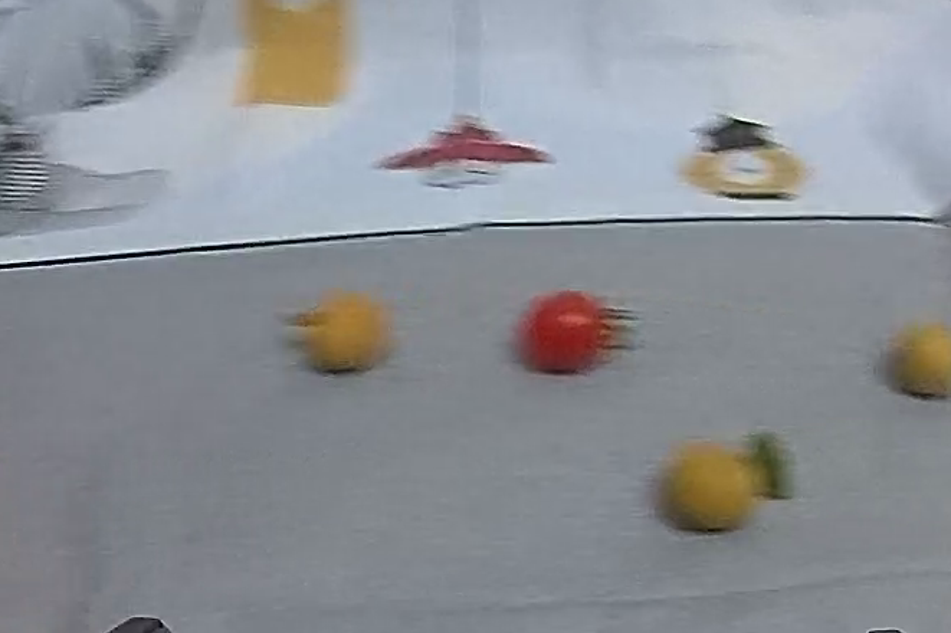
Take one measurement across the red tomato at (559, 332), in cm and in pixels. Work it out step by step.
Actual size ≈ 3.5 cm
Edge pixels: (518, 332), (610, 332)
Apparent size = 610 - 518 = 92 px
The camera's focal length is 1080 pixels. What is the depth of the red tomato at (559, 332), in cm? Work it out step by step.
Depth = focal length * actual size / apparent size = 1080 * 3.5 / 92 = 41.1 cm
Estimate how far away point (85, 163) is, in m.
0.551
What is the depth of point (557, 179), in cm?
51.4
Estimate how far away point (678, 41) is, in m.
0.575
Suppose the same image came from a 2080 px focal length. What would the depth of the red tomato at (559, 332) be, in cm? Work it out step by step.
Depth = focal length * actual size / apparent size = 2080 * 3.5 / 92 = 79.1 cm
